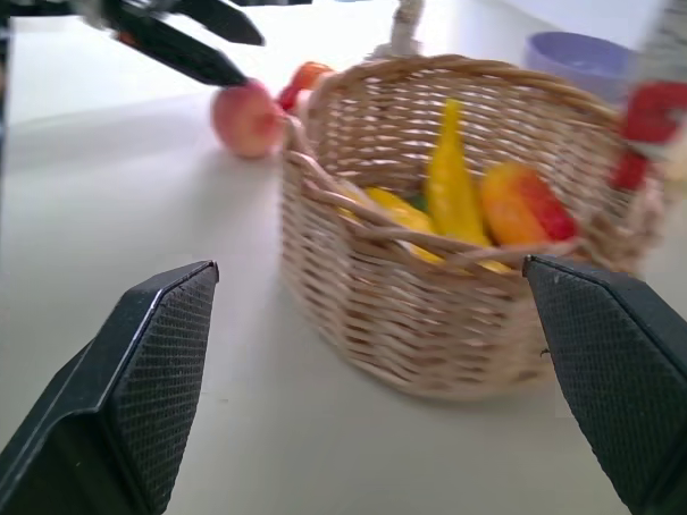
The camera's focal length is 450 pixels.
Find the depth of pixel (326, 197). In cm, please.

17.9 cm

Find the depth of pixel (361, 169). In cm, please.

31.7 cm

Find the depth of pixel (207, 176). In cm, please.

35.6 cm

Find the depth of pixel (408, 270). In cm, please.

17.5 cm

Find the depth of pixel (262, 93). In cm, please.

34.8 cm

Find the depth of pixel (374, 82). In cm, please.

28.9 cm

